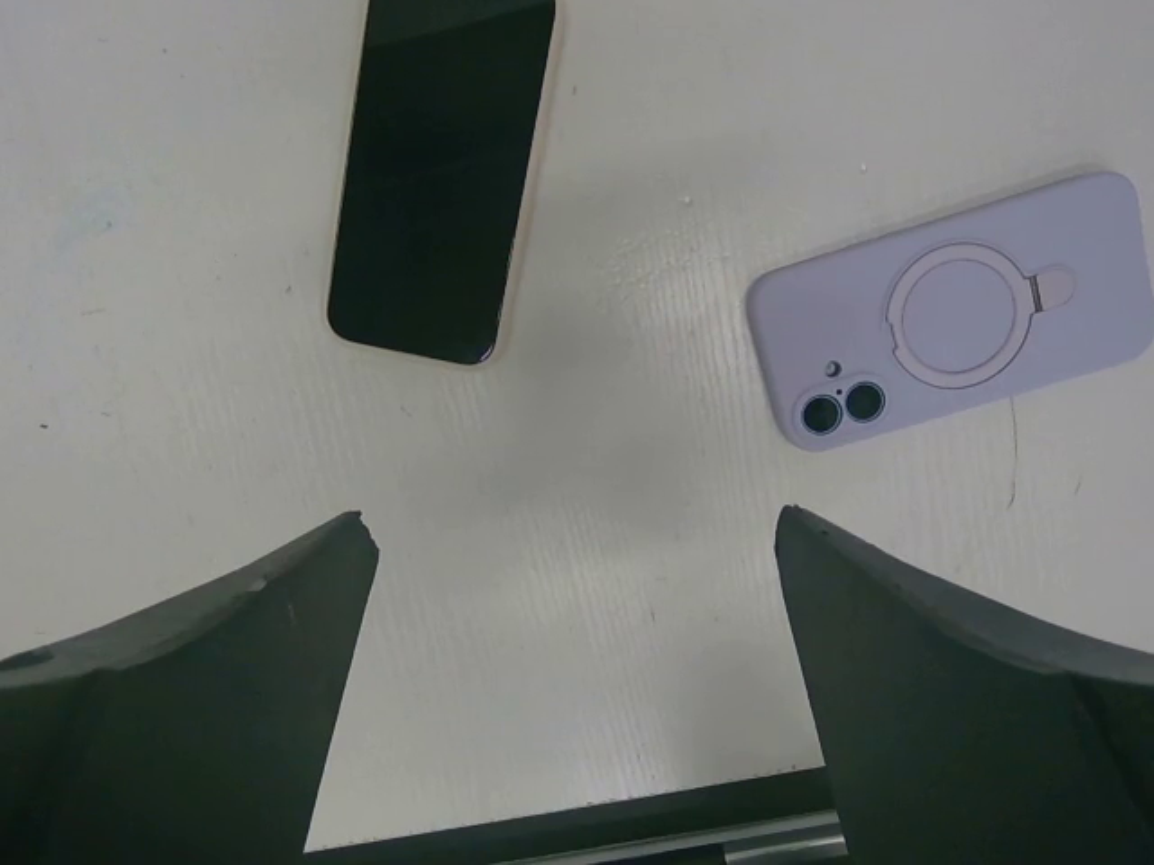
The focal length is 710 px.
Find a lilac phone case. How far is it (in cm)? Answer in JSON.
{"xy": [1016, 296], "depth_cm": 27.2}
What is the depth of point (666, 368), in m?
0.289
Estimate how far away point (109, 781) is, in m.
0.067
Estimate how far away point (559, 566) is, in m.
0.305
